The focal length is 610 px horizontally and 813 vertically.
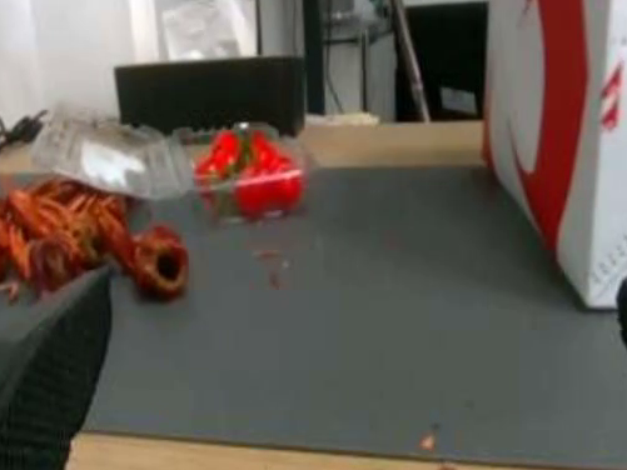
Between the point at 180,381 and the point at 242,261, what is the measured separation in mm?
129

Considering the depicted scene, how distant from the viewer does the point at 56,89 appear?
896 mm

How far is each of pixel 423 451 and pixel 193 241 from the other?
25.5 centimetres

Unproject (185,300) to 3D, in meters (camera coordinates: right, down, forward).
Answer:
(-0.071, 0.028, 0.343)

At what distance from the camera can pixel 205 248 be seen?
16.46 inches

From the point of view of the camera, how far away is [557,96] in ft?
1.059

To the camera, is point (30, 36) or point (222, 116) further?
point (30, 36)

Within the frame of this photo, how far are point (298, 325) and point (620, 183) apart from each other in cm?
15.9

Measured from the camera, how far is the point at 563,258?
0.319 meters

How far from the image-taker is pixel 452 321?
11.75 inches

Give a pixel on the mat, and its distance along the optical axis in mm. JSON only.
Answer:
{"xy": [361, 335], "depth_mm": 292}

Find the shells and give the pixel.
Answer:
(34, 240)

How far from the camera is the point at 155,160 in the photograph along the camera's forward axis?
1.630ft

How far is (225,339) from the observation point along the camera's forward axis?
0.300 meters

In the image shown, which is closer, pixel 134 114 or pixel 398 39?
pixel 134 114

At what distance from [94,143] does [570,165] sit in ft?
1.209

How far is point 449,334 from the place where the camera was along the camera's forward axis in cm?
28.6

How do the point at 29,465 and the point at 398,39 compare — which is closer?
the point at 29,465

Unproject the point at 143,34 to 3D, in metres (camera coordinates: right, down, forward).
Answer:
(-0.240, -0.212, 0.867)
